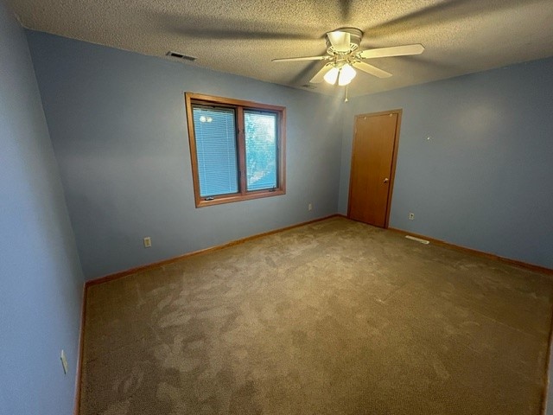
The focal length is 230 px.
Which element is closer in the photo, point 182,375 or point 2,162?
point 2,162

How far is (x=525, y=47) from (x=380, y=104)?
5.83 ft

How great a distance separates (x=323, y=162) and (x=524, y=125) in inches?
102

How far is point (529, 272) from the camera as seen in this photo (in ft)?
8.64

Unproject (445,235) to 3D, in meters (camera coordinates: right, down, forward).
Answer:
(2.53, 0.42, 3.37)

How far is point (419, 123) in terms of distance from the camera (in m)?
3.42

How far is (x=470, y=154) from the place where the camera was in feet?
9.90

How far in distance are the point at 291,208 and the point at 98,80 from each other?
118 inches

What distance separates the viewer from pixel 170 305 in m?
2.09

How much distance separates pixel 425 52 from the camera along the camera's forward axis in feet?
7.50

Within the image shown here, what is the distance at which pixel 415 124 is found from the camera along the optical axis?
3471 millimetres

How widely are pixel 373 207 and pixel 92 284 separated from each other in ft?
13.9

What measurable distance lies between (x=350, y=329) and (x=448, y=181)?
2742 millimetres

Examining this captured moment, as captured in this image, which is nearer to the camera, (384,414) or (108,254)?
(384,414)

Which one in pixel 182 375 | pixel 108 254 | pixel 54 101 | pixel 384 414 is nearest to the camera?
pixel 384 414

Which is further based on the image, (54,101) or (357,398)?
(54,101)

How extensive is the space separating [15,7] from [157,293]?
242 cm

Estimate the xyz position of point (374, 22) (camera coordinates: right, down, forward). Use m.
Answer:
(0.76, -1.44, 1.76)

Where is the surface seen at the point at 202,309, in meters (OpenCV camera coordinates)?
(-0.67, 0.92, 2.04)

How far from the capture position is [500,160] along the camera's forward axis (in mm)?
2799

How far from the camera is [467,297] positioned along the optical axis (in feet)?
7.13

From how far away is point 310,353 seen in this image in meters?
1.60

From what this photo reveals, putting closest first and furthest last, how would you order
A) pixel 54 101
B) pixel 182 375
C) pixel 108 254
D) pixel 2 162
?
pixel 2 162 < pixel 182 375 < pixel 54 101 < pixel 108 254
